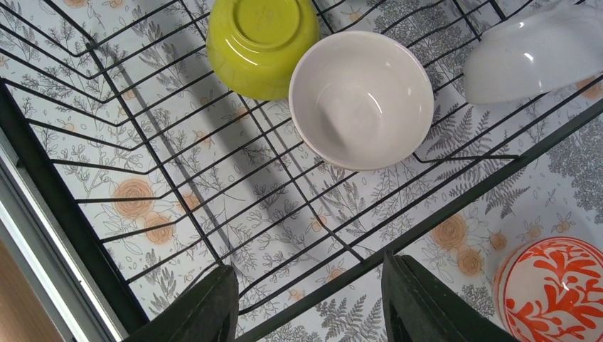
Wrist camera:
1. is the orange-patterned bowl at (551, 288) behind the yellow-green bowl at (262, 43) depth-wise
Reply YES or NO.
YES
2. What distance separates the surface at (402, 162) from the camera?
Roughly 0.329 metres from the viewpoint.
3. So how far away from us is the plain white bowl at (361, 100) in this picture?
Roughly 0.293 metres from the viewpoint.
